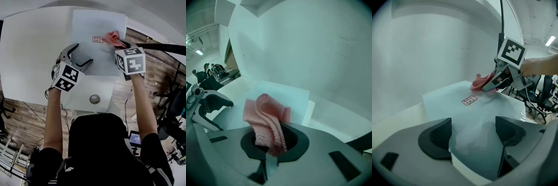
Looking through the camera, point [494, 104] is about 5 inches away.
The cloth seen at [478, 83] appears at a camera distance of 7 inches.
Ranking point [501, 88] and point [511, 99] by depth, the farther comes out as point [501, 88].
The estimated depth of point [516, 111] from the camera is 4 inches.
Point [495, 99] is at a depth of 5 inches.
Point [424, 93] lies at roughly 16 inches from the camera.
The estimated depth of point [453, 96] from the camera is 6 inches.
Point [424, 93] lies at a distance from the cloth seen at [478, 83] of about 17 inches.
